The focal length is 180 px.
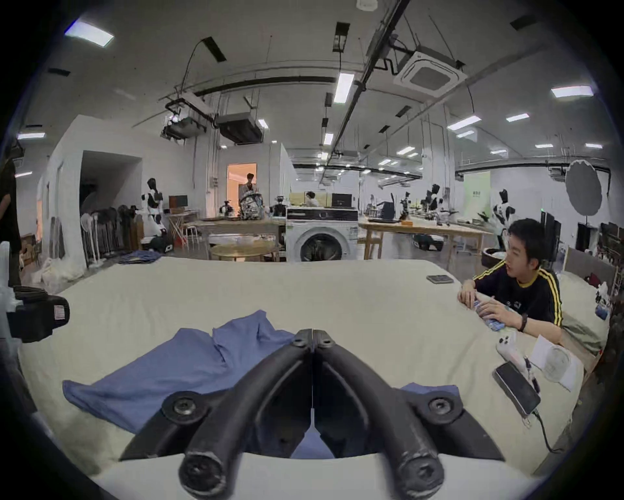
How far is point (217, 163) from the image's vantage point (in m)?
5.676

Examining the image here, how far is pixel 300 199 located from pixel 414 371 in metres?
7.851

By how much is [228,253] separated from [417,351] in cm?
168.6

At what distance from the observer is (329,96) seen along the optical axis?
5501 millimetres

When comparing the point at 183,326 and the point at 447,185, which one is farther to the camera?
the point at 447,185

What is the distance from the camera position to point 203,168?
5.086 metres

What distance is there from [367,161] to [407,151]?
2.089 m

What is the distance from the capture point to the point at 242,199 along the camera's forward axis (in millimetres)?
1656

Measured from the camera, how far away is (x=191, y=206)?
5.263m

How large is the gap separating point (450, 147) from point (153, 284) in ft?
26.847

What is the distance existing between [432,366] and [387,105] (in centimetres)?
860.8

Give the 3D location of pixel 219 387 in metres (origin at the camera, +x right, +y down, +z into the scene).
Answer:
(-0.173, 0.258, 0.256)

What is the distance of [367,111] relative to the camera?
6.315 metres

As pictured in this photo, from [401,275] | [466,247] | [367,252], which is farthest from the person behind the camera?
[466,247]

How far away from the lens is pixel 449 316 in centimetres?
45.8

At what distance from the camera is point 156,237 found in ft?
9.263

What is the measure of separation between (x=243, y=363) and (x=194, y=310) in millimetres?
287

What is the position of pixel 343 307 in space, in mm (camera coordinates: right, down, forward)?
(99, 181, 564)

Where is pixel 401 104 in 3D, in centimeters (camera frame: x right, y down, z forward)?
(358.3, -580.7, 528.9)

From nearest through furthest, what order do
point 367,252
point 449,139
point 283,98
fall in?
1. point 367,252
2. point 449,139
3. point 283,98

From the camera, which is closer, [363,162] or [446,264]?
[446,264]

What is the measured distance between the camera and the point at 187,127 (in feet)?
12.793

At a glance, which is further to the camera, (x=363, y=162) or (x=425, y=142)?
(x=363, y=162)
